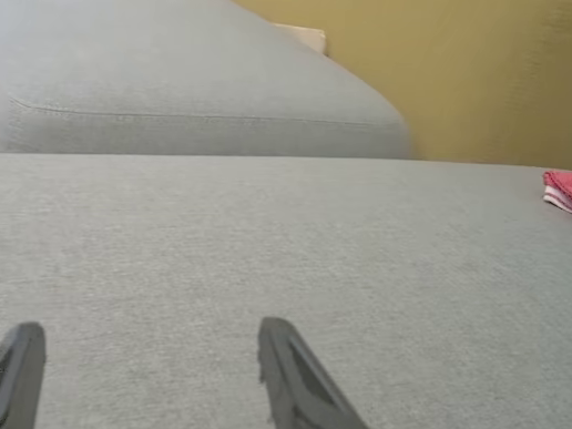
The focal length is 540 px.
(1) As seen in the photo, which lies farther from the camera: pixel (21, 33) or pixel (510, 205)? Tell me briefly.
Solution: It would be pixel (21, 33).
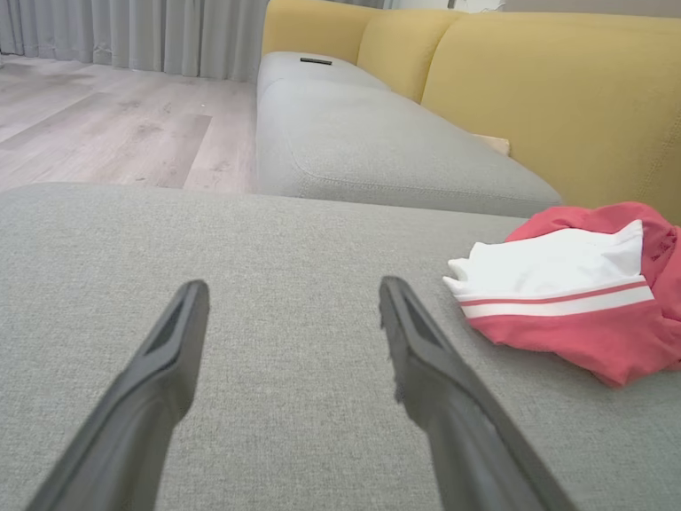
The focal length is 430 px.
(2) As seen in the photo, which lies farther from the camera: pixel (325, 465) or pixel (528, 74)? Tell me briefly.
Solution: It would be pixel (528, 74).
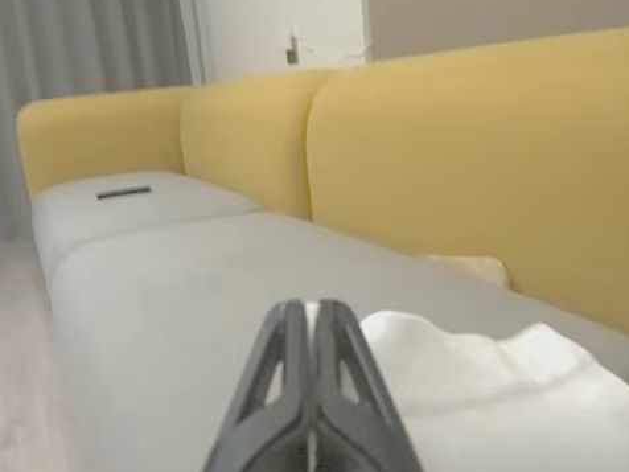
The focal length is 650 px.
(3) As seen in the photo, which lies farther from the camera: pixel (32, 356) or pixel (612, 176)? Tell me briefly.
Solution: It would be pixel (32, 356).
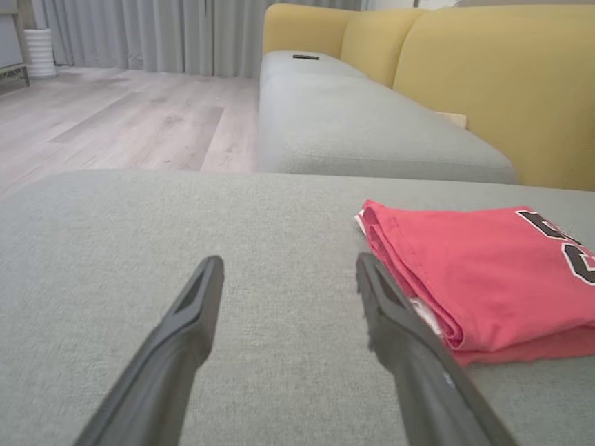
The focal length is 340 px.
(4) As seen in the photo, which lies farther from the camera: pixel (50, 243) or pixel (3, 429)? Tell me briefly.
Solution: It would be pixel (50, 243).
